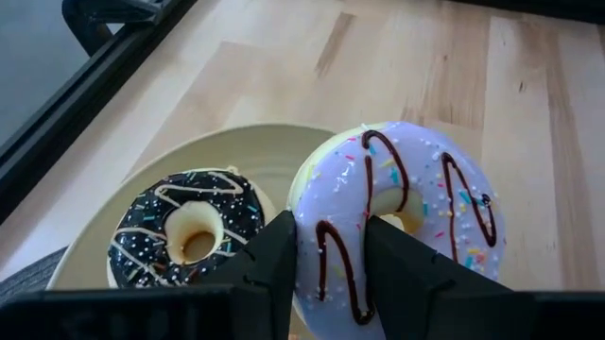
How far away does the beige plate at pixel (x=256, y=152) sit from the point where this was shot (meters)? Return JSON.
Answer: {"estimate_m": 0.179}
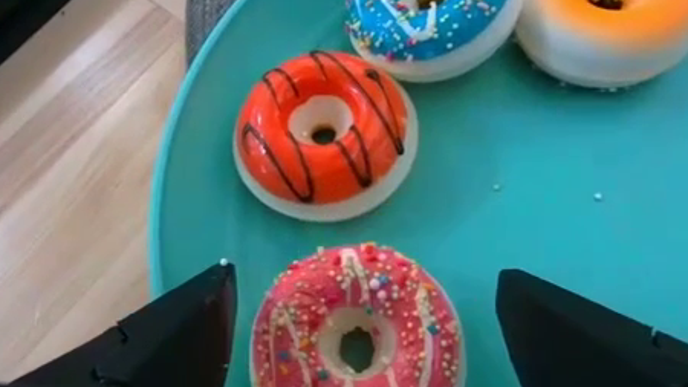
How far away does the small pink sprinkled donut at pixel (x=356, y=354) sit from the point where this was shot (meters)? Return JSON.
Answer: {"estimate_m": 0.116}
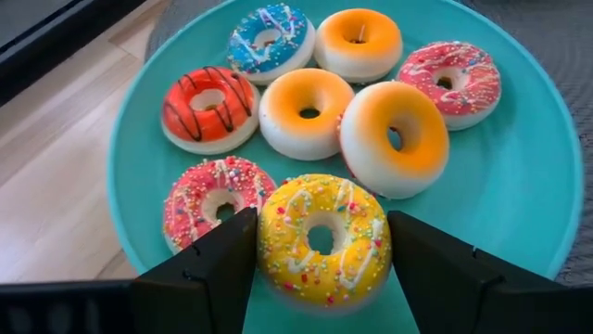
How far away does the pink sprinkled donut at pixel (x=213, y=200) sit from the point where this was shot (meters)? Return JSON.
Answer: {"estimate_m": 0.123}
